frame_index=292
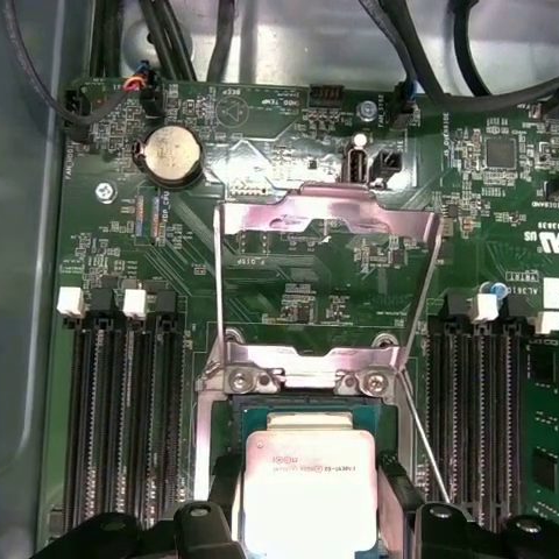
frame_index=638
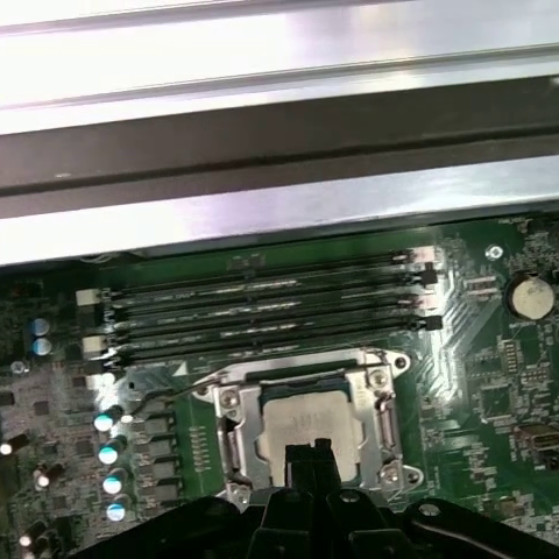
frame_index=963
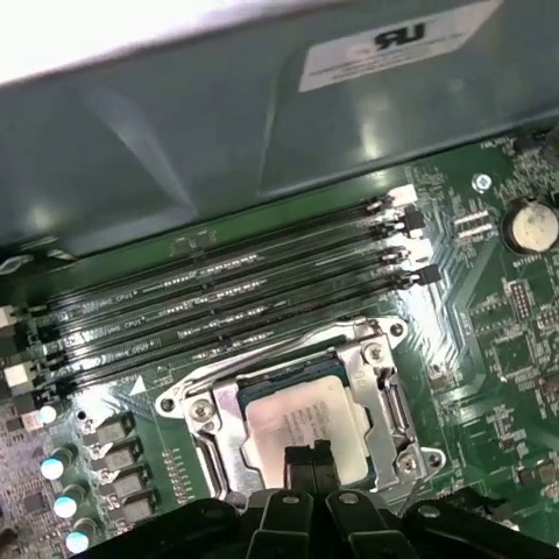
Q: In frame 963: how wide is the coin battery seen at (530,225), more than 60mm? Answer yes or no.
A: no
